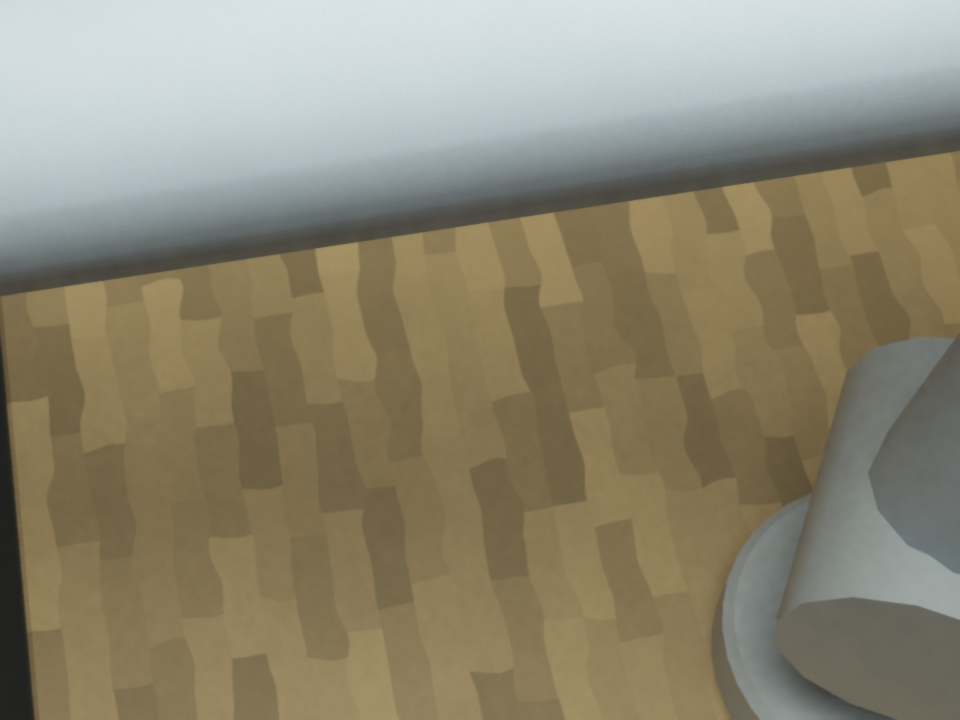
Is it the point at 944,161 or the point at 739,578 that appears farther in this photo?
the point at 944,161

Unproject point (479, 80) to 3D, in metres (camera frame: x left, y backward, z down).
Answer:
(0.000, -0.417, -0.057)

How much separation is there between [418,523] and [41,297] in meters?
0.195

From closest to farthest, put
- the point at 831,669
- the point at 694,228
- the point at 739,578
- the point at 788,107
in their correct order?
the point at 788,107 → the point at 831,669 → the point at 739,578 → the point at 694,228

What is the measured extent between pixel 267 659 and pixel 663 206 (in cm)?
28.0

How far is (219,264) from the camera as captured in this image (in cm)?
90.5

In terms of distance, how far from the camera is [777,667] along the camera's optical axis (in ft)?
2.601

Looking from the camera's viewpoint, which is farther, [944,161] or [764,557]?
[944,161]

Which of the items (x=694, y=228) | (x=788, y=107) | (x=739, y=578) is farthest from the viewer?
(x=694, y=228)

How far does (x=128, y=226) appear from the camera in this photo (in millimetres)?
441

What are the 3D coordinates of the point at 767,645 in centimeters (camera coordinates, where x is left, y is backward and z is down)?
(-11.2, -79.7, 11.1)

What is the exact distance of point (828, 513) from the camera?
2.308 ft

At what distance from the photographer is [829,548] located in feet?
2.274

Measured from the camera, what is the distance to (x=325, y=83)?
42.0 cm

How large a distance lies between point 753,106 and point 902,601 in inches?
11.51

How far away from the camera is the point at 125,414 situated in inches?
34.09

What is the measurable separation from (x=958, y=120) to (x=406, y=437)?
476mm

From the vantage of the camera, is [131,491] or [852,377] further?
[131,491]

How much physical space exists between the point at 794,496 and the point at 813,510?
0.487 feet

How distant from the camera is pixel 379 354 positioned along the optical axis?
2.913 feet

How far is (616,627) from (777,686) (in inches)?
3.00

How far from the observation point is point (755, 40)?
0.408m

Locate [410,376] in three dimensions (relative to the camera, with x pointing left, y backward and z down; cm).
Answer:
(3.0, -88.4, 0.7)
